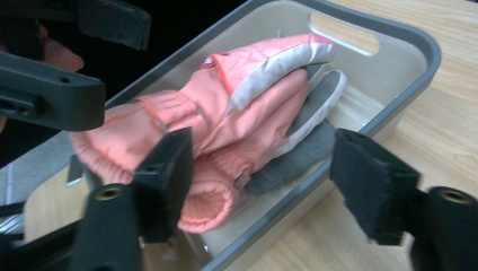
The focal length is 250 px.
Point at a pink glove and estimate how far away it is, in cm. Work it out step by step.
Pixel: (232, 81)
Edge pixels: (191, 75), (228, 144)
Apparent size = √((228 − 191)² + (144 − 75)²) = 78 px
Actual size ≈ 5.1 cm
Depth = focal length × actual size ÷ apparent size = 250 × 5.1 ÷ 78 = 16.3 cm
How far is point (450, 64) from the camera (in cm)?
25.8
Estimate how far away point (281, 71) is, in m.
0.174
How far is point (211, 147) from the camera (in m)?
0.153
